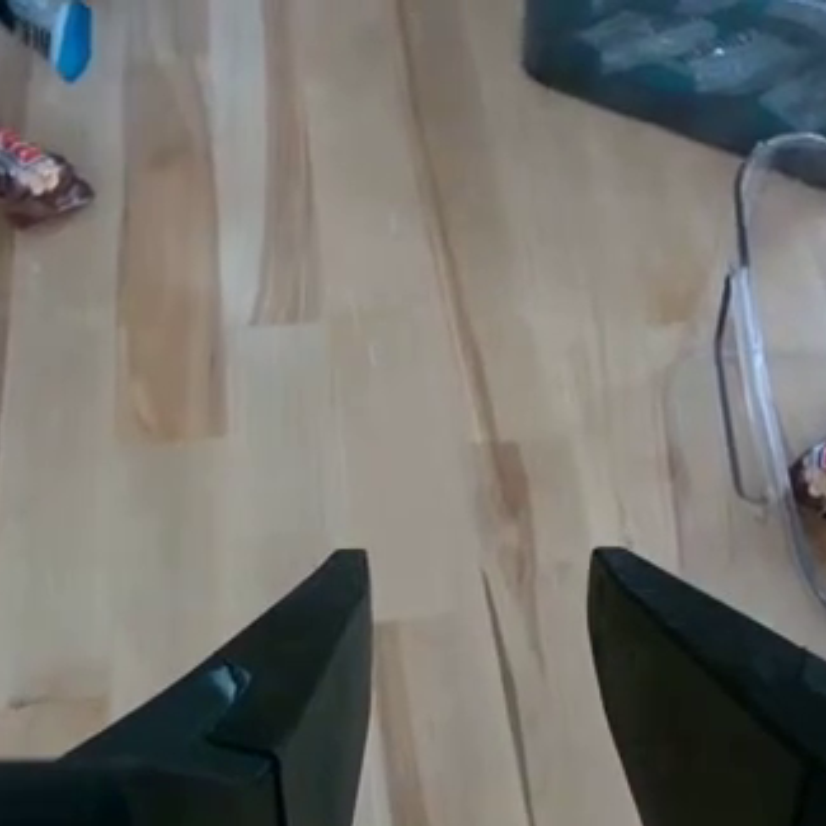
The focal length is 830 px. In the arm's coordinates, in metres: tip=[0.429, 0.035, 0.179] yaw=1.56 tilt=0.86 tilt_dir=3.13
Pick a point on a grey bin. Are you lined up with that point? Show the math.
Grey bin: pixel (745, 72)
Going straight down, the gripper lands at: (456, 781)
Offset right in the image ≈ 0.136 m
Offset up in the image ≈ 0.297 m
Image right, in the arm's axes = (cos(yaw), sin(yaw)) = (cos(1.56), sin(1.56)) = (0.011, 1.000)
Image up, in the arm's axes = (-sin(yaw), cos(yaw)) = (-1.000, 0.011)
Move = offset right * image right + offset up * image up = 0.136 * (0.011, 1.000) + 0.297 * (-1.000, 0.011) = (-0.296, 0.139) m
New position = tip + move = (0.429, 0.035) + (-0.296, 0.139) = (0.133, 0.174) m
Length of the move = sqrt((-0.296)^2 + 0.139^2) = 0.327 m
Lined up (within 0.02 m)? 0.327 >= 0.02, so no
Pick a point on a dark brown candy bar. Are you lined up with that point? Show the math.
Dark brown candy bar: pixel (29, 179)
Going straight down, the gripper lands at: (456, 781)
Offset right in the image ≈ -0.178 m
Offset up in the image ≈ 0.232 m
Image right, in the arm's axes = (cos(yaw), sin(yaw)) = (cos(1.56), sin(1.56)) = (0.011, 1.000)
Image up, in the arm's axes = (-sin(yaw), cos(yaw)) = (-1.000, 0.011)
Move = offset right * image right + offset up * image up = -0.178 * (0.011, 1.000) + 0.232 * (-1.000, 0.011) = (-0.234, -0.175) m
New position = tip + move = (0.429, 0.035) + (-0.234, -0.175) = (0.195, -0.140) m
Length of the move = sqrt((-0.234)^2 + (-0.175)^2) = 0.292 m
Lined up (within 0.02 m)? 0.292 >= 0.02, so no
